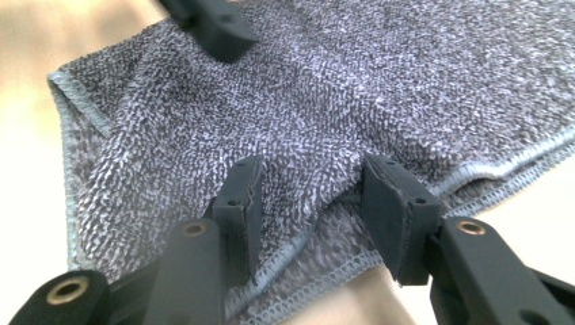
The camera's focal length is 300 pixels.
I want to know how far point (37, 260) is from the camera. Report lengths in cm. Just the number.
10.7
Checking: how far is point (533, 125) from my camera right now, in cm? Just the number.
10.5
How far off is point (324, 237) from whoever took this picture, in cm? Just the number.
8.9
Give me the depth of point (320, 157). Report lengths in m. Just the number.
0.097
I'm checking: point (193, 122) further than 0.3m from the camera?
No
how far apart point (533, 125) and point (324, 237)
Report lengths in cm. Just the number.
8.6
